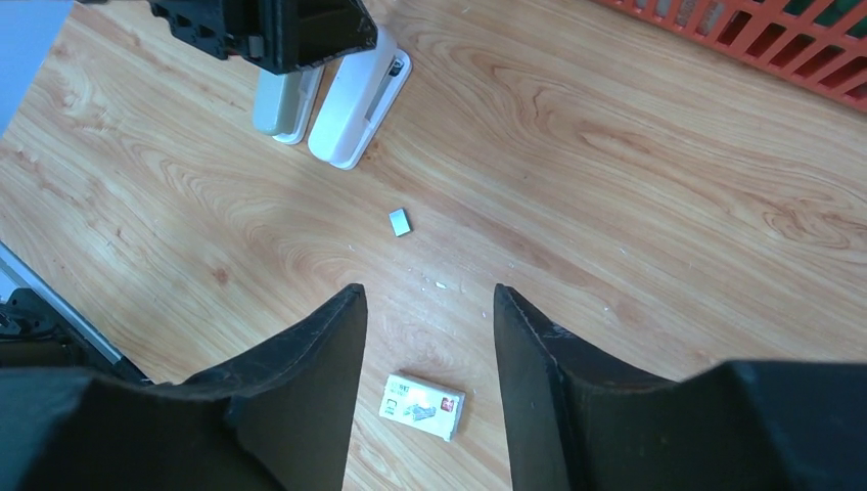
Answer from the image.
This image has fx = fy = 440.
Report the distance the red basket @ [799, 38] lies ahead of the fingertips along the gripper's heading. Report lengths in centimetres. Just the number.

15.6

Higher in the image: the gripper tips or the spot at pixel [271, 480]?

the gripper tips

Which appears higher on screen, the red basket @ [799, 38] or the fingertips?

the red basket @ [799, 38]

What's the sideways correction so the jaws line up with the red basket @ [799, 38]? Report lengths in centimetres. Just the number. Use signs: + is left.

-20.7

